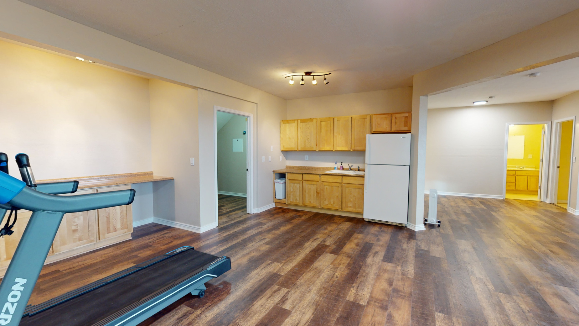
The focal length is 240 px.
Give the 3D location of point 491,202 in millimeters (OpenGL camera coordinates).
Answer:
(5156, -1018, -5797)

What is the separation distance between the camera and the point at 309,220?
4.62 meters

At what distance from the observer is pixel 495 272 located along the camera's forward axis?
258cm

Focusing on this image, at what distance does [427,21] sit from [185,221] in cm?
436

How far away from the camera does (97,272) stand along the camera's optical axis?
273 centimetres

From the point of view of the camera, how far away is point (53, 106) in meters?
3.40

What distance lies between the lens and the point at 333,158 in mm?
5636

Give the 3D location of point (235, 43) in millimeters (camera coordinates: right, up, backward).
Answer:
(-644, 1445, -2891)

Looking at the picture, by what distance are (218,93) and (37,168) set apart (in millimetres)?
2632

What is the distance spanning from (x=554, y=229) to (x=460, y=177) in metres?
2.85

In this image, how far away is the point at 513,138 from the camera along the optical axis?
7730mm

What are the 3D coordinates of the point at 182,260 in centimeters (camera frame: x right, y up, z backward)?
(-116, -106, -262)

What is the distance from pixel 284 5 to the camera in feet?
6.95

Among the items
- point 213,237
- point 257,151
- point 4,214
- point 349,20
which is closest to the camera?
point 4,214

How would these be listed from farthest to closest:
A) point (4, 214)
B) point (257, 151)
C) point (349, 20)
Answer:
1. point (257, 151)
2. point (349, 20)
3. point (4, 214)

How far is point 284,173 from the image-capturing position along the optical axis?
5759 millimetres

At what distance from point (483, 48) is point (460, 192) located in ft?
16.7

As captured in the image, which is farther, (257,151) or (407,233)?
(257,151)

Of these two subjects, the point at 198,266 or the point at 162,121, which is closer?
the point at 198,266

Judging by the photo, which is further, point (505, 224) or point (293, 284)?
point (505, 224)

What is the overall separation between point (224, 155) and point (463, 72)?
5998 mm

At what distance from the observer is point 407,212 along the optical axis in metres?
4.18

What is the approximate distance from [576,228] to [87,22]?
298 inches
